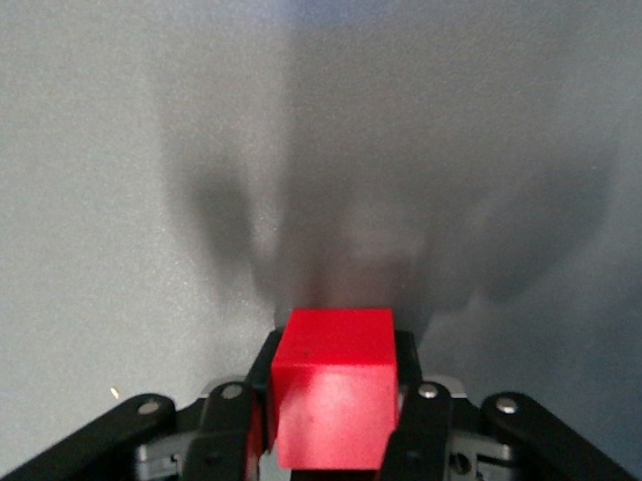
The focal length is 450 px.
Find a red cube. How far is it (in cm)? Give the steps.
Location: (336, 404)
Edge pixels: (271, 390), (398, 390)
Span in pixels = 398 - 271 = 127 px
Physical span ≈ 3.3 cm
Distance = focal length · physical span / span in pixels = 450 · 3.3 / 127 = 11.7 cm
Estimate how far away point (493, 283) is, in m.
0.153
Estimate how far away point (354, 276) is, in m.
0.148
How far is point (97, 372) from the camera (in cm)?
15.2
